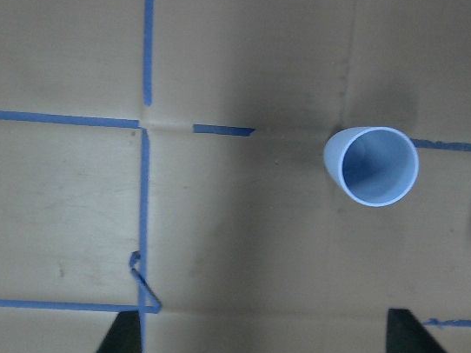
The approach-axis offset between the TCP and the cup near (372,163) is 31.8 centimeters.
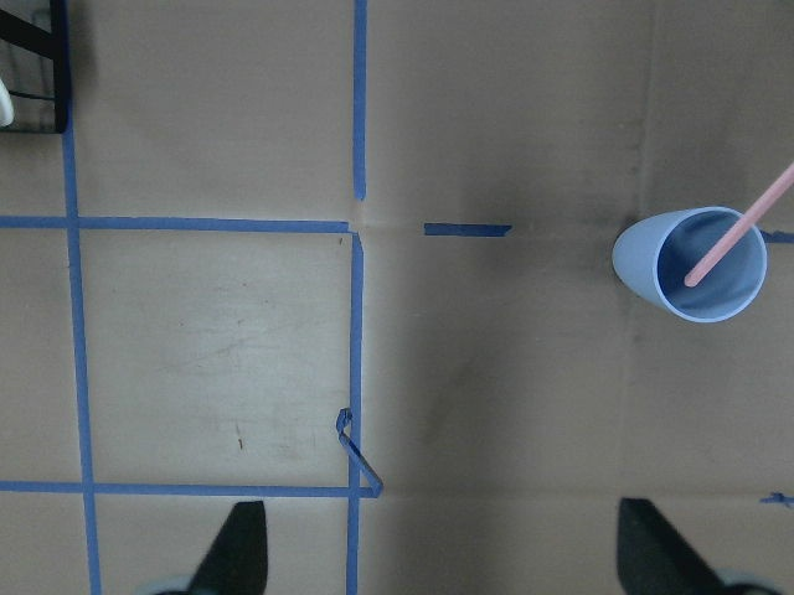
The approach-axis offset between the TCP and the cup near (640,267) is 25.4 centimeters.
